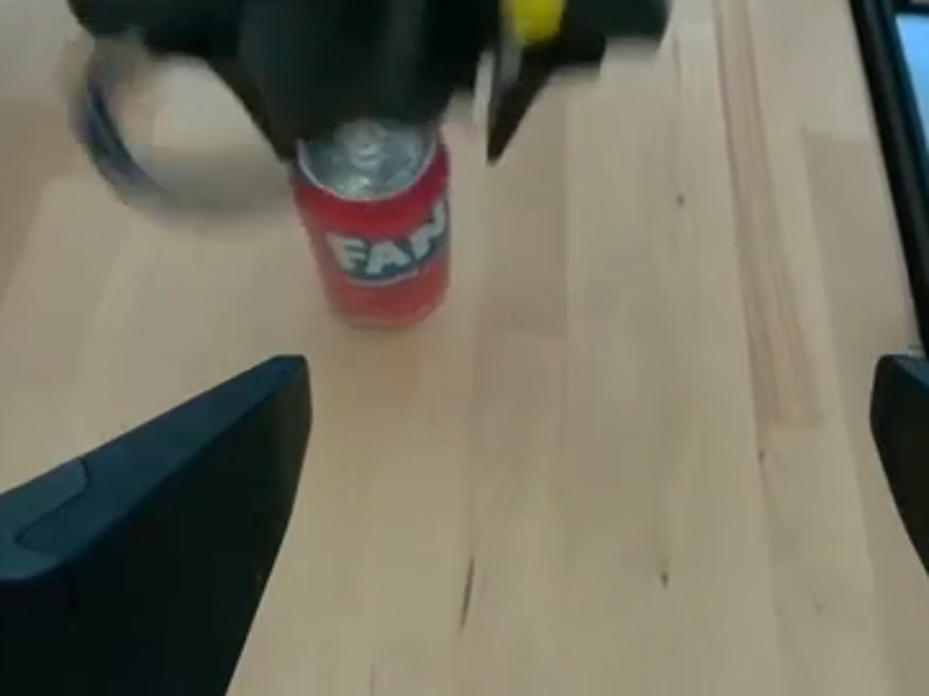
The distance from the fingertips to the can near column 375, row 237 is 9.3 in.
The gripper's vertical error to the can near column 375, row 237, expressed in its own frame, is 2.2 in down.
